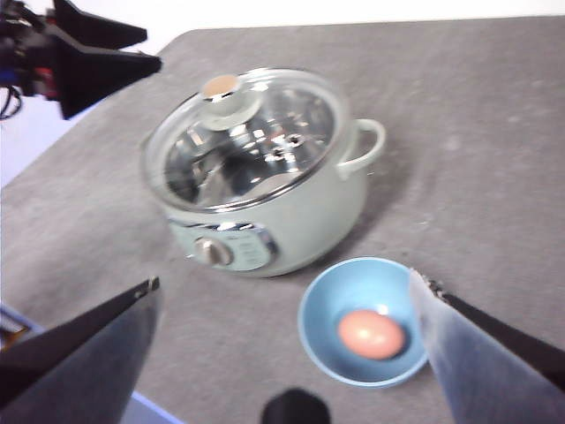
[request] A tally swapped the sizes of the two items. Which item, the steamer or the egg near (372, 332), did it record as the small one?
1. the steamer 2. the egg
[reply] 1.
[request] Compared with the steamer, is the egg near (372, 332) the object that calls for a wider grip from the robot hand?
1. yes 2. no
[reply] 2.
